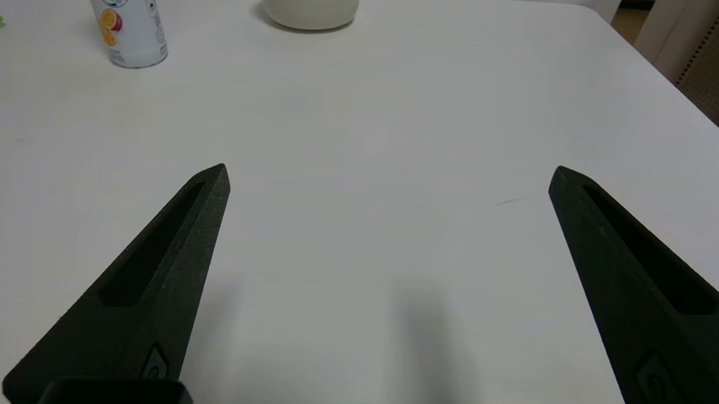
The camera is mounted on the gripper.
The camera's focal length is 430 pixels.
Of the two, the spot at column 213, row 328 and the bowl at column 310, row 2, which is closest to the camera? The spot at column 213, row 328
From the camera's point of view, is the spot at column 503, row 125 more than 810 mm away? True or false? False
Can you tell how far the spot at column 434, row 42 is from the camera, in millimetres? About 472 mm
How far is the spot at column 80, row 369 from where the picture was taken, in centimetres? About 6.5 cm
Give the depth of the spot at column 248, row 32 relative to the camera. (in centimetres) About 46.1 cm
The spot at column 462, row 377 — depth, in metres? About 0.187 m
